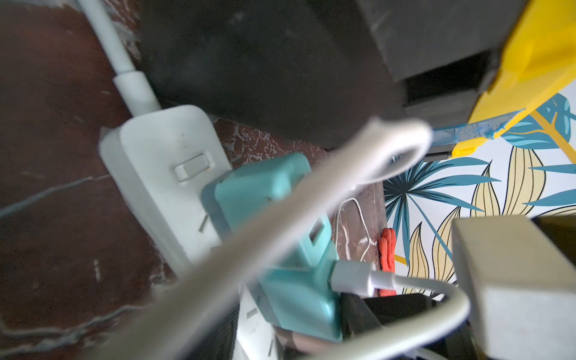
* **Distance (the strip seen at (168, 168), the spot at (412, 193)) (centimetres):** 63
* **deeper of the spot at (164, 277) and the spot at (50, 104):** spot at (164, 277)
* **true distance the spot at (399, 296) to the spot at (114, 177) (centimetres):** 16
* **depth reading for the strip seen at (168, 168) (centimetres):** 8
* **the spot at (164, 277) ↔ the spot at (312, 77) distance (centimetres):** 11
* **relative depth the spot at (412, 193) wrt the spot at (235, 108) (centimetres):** 45
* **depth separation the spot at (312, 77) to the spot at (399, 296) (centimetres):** 4
